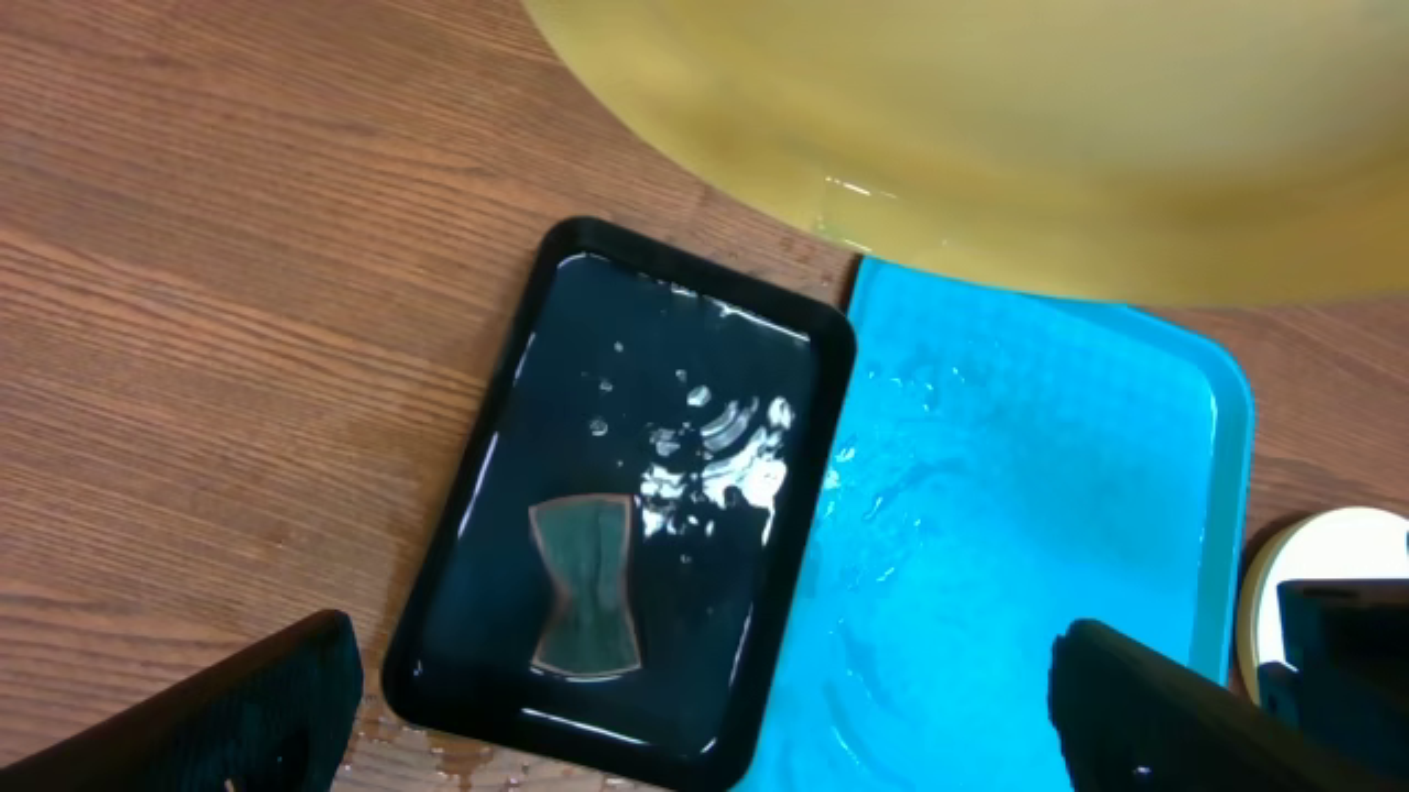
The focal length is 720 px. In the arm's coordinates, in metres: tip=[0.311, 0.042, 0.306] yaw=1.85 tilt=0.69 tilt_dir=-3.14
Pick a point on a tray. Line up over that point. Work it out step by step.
Tray: pixel (1035, 507)
Going straight down, the gripper lands at: (579, 573)
Gap right in the image ≈ 0.289 m
Gap up in the image ≈ 0.042 m
Image right, in the arm's axes = (cos(yaw), sin(yaw)) = (cos(1.85), sin(1.85)) = (-0.276, 0.961)
Image up, in the arm's axes = (-sin(yaw), cos(yaw)) = (-0.961, -0.276)
Move = gap right × image right + gap up × image up = 0.289 × (-0.276, 0.961) + 0.042 × (-0.961, -0.276) = (-0.120, 0.266) m
New position = tip + move = (0.311, 0.042) + (-0.120, 0.266) = (0.191, 0.308) m
Distance to move = √((-0.120)² + 0.266²) = 0.292 m
Lined up to begin with (within 0.02 m)? 0.292 ≥ 0.02, so no
